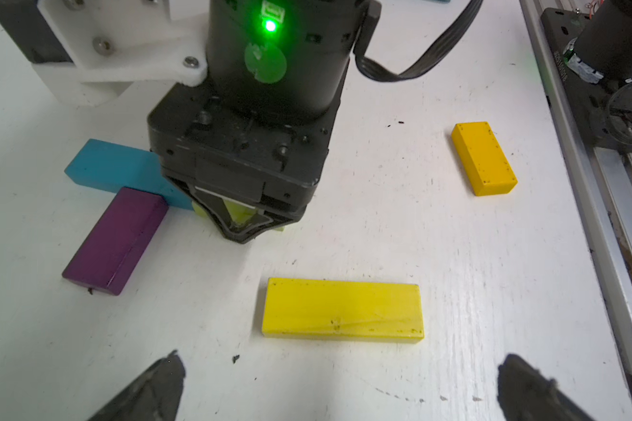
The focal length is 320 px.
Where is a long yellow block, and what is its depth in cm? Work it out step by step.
Pixel: (343, 314)
Edges: (264, 307), (422, 314)
Size in pixels = √((422 − 264)² + (314 − 307)²) = 158 px
True size ≈ 9.0 cm
Distance from the camera = focal length × true size / size in pixels = 320 × 9.0 / 158 = 18.2 cm
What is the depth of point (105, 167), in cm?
22.0
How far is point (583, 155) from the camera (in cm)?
27.8
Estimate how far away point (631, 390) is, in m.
0.186
